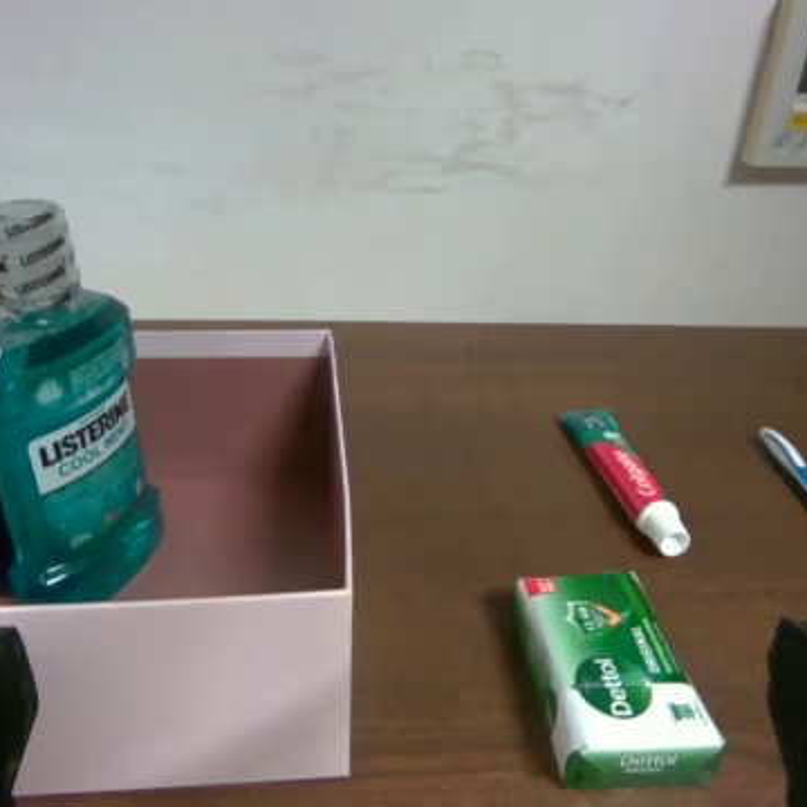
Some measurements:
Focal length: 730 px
How far ahead along the tool axis is the soap box seen at [628, 720] from the TCP? Roughly is fine. Reply in plain English.
11cm.
Is the mouthwash bottle seen at [41, 366] right of the gripper or left of it? Reply in plain English.
The mouthwash bottle seen at [41, 366]? left.
To line the hand up with the soap box seen at [628, 720], how far left or right, and how far up or down? Roughly is fine. Reply in plain English.
9cm to the right and 14cm down, then it's aligned.
Looking at this frame, should the TCP go left to align with the toothpaste tube seen at [590, 424]?
nope
Robot self-check: advance 7cm in gripper direction; still short of the mouthwash bottle seen at [41, 366]?
yep
Say the depth of the toothpaste tube seen at [590, 424]. Roughly is fine. Reply in plain English.
I'd estimate 46cm.
